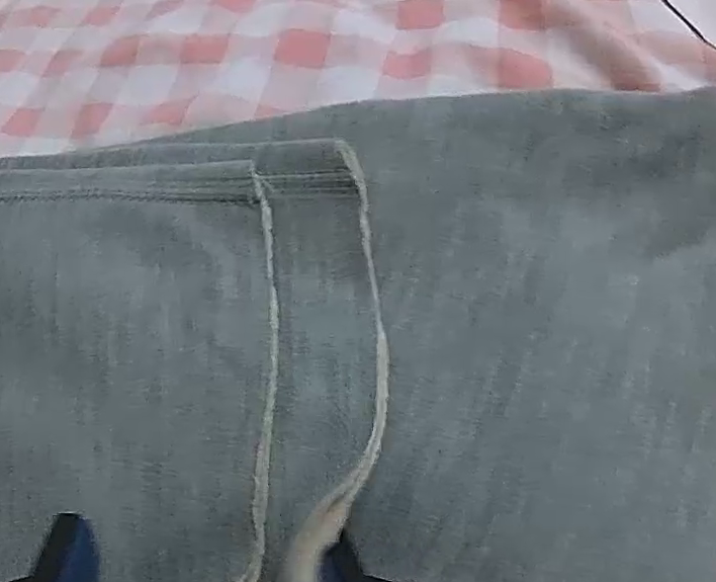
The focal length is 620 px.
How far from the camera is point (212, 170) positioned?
148mm

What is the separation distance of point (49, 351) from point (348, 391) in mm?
72

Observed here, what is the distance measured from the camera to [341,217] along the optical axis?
0.474 ft

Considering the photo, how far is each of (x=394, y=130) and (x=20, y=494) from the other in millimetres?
127

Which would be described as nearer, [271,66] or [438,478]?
[438,478]

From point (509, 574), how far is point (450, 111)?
10.7cm

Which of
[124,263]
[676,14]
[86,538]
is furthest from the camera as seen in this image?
[676,14]

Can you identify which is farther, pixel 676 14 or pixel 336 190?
pixel 676 14

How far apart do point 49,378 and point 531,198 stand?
0.401 feet

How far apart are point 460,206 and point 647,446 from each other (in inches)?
2.67

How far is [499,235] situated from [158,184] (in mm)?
83

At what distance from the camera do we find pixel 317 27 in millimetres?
203

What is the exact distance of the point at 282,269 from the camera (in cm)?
14.0

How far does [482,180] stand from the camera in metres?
0.147

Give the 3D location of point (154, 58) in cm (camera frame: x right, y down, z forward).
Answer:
(-7.1, -8.8, 21.1)

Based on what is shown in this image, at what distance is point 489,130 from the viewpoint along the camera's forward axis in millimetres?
149

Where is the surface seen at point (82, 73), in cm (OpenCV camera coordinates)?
(-10.4, -9.0, 22.0)

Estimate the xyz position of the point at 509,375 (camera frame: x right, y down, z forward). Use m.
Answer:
(0.032, 0.016, 0.126)

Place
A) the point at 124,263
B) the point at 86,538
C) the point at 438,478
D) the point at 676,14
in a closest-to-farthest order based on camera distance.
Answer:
the point at 86,538
the point at 438,478
the point at 124,263
the point at 676,14

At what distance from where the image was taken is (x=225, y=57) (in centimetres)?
20.2

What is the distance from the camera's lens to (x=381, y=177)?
15.1 centimetres

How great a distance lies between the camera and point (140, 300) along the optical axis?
5.40 inches
